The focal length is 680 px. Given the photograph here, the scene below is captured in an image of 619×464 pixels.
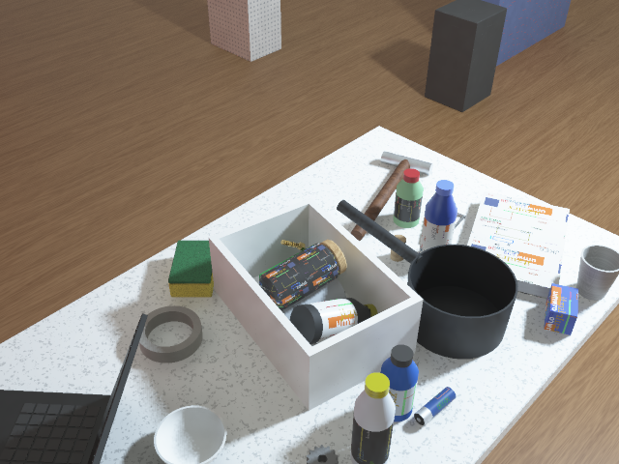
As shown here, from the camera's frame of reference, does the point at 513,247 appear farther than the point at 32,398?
Yes

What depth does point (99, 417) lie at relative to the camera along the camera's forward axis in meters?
0.969

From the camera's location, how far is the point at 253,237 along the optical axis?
45.42 inches

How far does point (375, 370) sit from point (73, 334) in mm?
489

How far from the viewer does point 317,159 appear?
298.0 centimetres

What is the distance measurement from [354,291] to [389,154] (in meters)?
0.435

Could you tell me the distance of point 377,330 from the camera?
980 millimetres

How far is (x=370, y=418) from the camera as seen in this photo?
0.844 metres

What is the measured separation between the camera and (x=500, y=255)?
122.3cm

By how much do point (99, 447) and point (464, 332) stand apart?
55.3cm

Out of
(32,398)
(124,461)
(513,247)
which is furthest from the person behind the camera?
(513,247)

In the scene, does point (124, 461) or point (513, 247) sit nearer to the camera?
point (124, 461)

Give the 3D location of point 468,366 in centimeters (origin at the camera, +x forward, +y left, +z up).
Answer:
(106.0, -24.7, -20.9)

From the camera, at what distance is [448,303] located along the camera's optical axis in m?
1.162

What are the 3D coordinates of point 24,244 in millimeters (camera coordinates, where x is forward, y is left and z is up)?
(2524, 1055, -45)

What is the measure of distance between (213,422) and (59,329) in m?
0.334

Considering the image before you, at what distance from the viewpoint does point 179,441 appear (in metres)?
0.949

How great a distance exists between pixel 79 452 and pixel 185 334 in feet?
0.824

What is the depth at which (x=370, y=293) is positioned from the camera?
1.107 m

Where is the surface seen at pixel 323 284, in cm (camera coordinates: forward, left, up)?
(106.3, -2.2, -8.2)

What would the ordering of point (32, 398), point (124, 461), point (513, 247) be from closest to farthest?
point (124, 461), point (32, 398), point (513, 247)

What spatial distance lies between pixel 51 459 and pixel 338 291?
481 mm

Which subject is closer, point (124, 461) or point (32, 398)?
point (124, 461)
